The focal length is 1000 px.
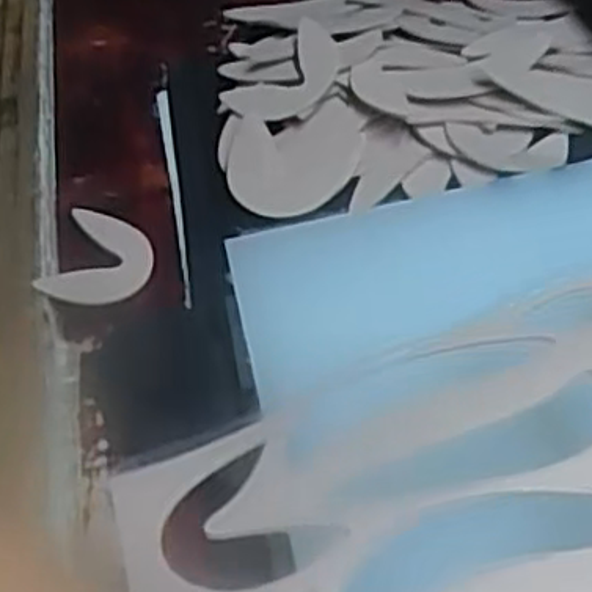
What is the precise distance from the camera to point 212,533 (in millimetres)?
309

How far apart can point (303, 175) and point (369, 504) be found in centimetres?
23.9

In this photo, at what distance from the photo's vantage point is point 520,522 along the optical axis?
0.280 m

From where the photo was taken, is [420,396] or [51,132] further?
[51,132]

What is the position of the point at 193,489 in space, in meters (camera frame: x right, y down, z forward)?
(-0.033, 0.063, 0.334)

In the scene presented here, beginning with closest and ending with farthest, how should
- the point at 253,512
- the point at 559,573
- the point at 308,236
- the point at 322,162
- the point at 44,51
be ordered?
the point at 559,573 < the point at 253,512 < the point at 308,236 < the point at 322,162 < the point at 44,51

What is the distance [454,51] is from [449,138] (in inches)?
2.47

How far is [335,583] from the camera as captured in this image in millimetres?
279

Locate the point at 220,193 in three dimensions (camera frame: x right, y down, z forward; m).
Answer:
(-0.039, -0.053, 0.517)

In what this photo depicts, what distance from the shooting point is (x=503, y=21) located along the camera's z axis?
1.898 ft

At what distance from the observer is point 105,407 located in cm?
45.2

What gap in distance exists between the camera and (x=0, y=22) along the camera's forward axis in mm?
630

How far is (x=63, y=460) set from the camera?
1.422ft

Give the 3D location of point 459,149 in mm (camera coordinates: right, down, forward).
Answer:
(85, -76, 513)

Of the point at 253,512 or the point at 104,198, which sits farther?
the point at 104,198

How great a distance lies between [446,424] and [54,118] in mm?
344

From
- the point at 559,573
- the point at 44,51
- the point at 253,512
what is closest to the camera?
the point at 559,573

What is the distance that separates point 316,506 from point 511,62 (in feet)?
1.043

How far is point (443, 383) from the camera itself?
343 millimetres

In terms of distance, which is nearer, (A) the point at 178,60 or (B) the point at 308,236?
(B) the point at 308,236

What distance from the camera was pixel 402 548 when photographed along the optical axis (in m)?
0.284

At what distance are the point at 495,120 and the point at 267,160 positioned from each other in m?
0.122

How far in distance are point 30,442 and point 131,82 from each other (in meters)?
0.258
